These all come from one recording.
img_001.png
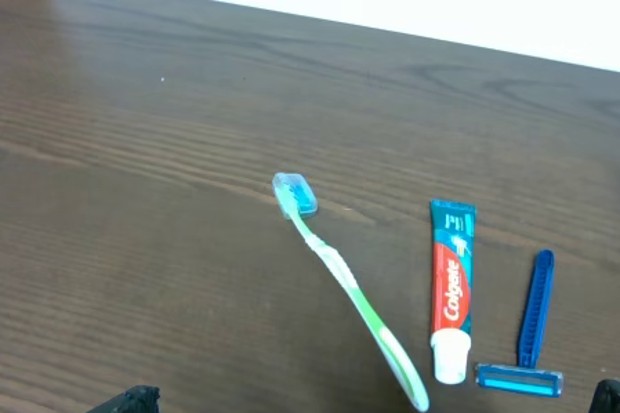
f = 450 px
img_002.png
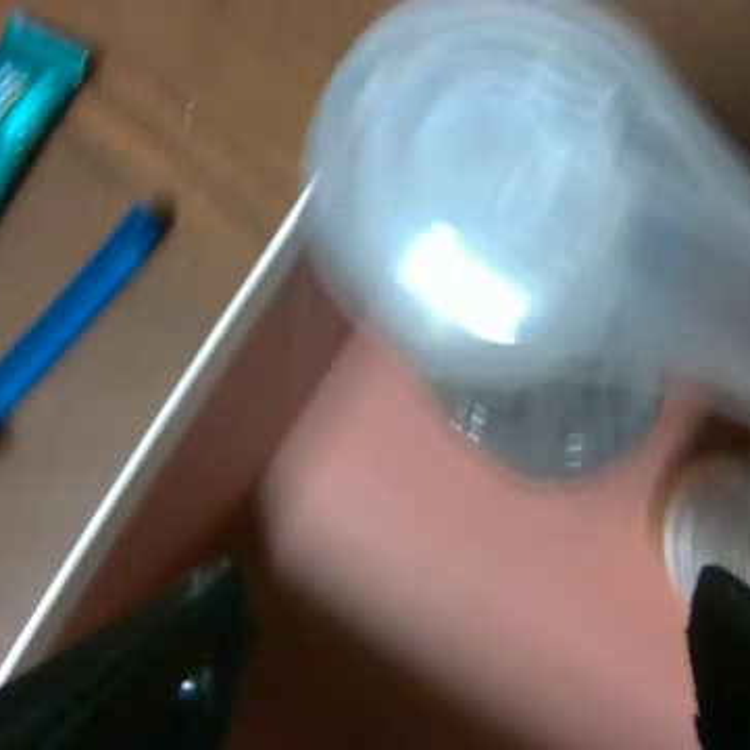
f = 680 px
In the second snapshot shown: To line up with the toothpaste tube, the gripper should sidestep left.
